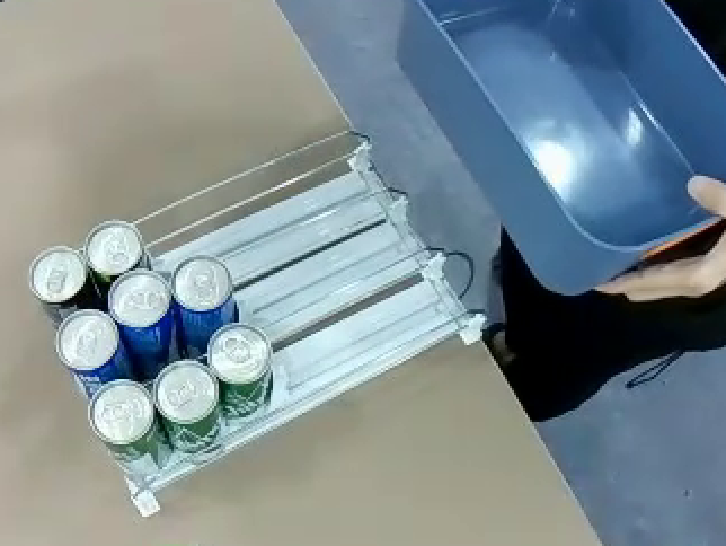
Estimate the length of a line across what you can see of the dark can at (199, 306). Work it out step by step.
Actual size ~ 4.7 cm
Edge pixels: (178, 310), (233, 300)
Size in the image = sqrt((233 - 178)**2 + (310 - 300)**2) = 56 px
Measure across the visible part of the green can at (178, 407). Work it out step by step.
Actual size ~ 4.8 cm
Edge pixels: (156, 407), (217, 407)
Size in the image = 217 - 156 = 61 px
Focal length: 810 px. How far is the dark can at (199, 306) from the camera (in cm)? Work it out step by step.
Distance from the camera = focal length * actual size / size in the image = 810 * 4.7 / 56 = 68.0 cm
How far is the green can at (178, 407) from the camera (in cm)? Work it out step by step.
Distance from the camera = focal length * actual size / size in the image = 810 * 4.8 / 61 = 63.7 cm
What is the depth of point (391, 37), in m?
2.09
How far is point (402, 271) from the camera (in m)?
0.84
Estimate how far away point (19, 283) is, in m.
0.77
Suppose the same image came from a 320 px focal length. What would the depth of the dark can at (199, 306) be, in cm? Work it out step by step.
Distance from the camera = focal length * actual size / size in the image = 320 * 4.7 / 56 = 26.9 cm
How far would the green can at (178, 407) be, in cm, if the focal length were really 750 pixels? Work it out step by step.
Distance from the camera = focal length * actual size / size in the image = 750 * 4.8 / 61 = 59.0 cm
